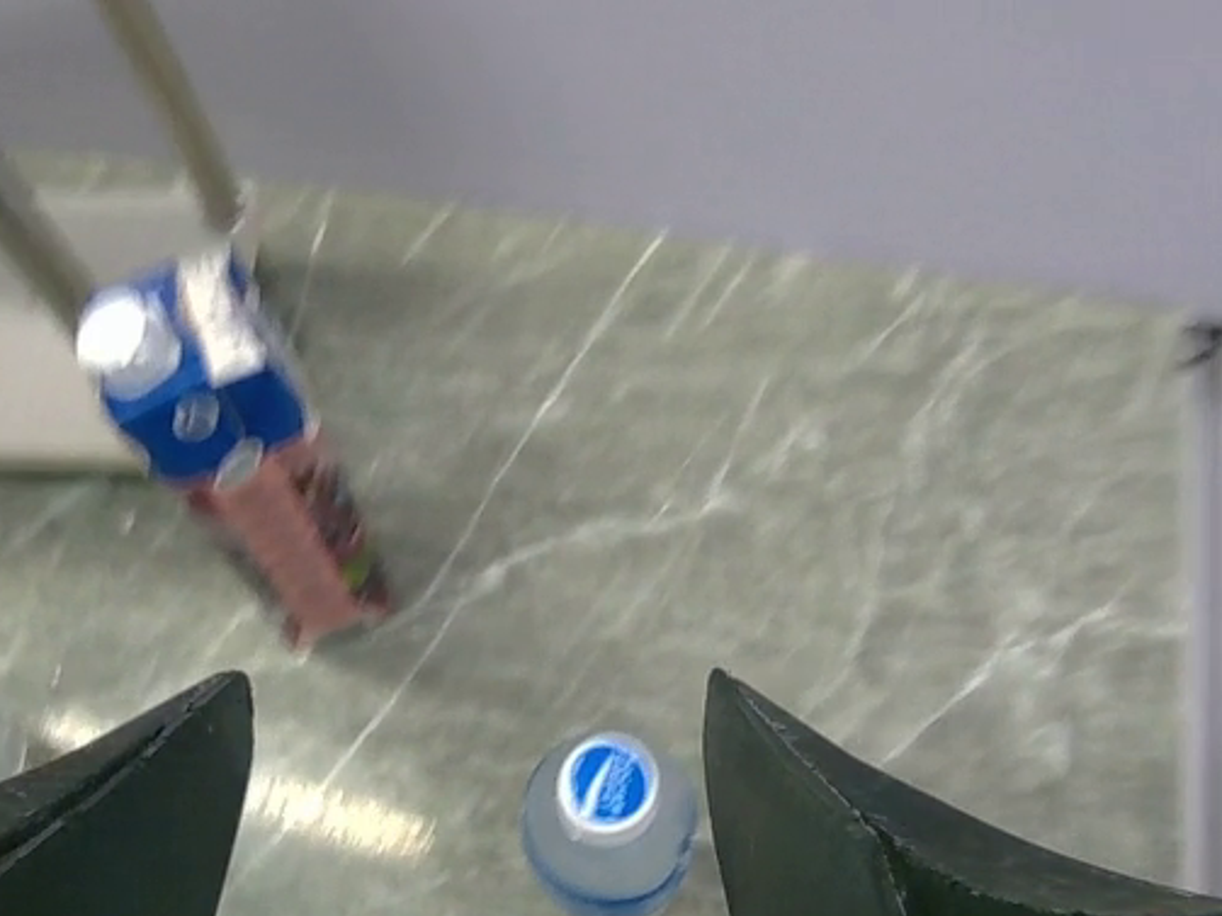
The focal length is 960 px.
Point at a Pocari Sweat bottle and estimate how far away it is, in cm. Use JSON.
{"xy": [611, 815], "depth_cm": 28.7}
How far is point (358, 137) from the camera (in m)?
0.653
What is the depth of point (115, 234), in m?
0.609
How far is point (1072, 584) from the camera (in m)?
0.519
